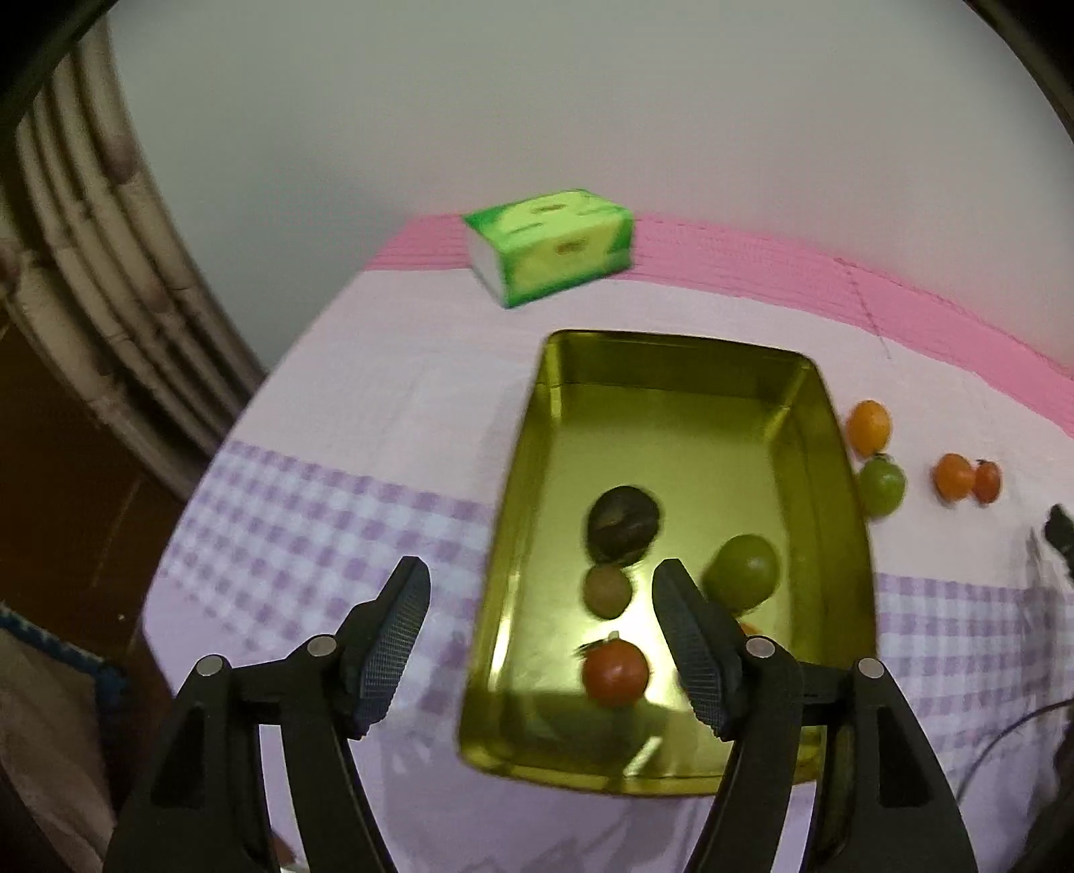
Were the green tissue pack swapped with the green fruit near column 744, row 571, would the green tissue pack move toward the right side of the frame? yes
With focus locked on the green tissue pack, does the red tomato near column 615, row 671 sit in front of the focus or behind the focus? in front of the focus
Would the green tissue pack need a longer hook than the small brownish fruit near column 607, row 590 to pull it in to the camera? yes
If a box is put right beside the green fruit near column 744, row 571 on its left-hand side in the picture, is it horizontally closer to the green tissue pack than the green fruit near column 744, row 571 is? yes
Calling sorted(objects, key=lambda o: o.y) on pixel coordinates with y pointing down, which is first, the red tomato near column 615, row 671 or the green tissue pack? the green tissue pack
